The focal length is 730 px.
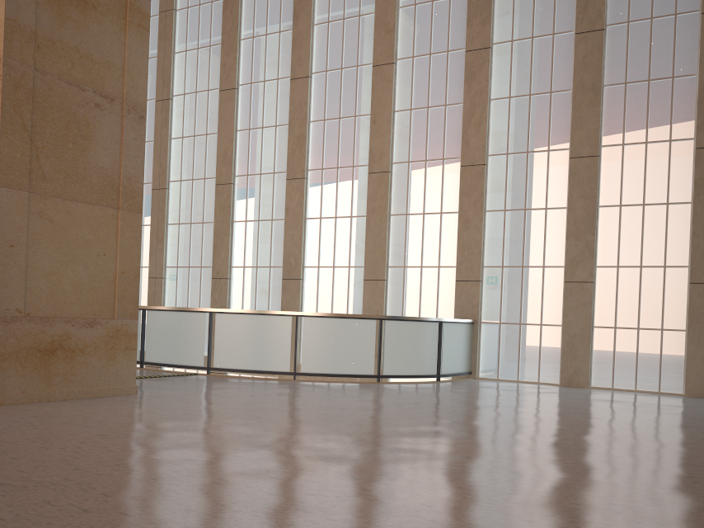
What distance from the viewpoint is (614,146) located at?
2038 cm

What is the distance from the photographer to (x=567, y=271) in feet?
67.4

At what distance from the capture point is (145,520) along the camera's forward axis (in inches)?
219

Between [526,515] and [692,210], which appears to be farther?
[692,210]

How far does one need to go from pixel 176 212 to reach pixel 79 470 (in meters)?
22.3

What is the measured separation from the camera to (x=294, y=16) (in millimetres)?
26357

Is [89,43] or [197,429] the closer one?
[197,429]

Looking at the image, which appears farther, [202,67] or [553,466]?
[202,67]

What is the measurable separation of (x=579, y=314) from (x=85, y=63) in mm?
13971

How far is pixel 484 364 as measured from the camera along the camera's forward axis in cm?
2173

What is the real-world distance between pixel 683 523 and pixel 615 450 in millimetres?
3690

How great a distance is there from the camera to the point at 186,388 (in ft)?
51.4

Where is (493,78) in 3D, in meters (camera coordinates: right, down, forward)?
(4.26, -5.55, 22.43)

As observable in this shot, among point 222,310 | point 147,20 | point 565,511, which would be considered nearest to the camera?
point 565,511

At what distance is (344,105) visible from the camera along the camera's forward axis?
25.1 m

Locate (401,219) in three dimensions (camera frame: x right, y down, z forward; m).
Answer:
(1.58, -1.40, 23.62)

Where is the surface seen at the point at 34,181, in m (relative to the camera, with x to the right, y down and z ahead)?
(-5.32, -1.37, 12.44)

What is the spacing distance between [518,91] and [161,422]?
15627 mm

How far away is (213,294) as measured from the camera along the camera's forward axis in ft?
89.6

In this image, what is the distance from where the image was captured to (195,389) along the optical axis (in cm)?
1539

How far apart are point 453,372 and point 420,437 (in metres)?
10.7

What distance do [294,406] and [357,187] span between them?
41.2ft

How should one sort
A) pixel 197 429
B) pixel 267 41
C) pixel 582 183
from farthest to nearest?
pixel 267 41 → pixel 582 183 → pixel 197 429
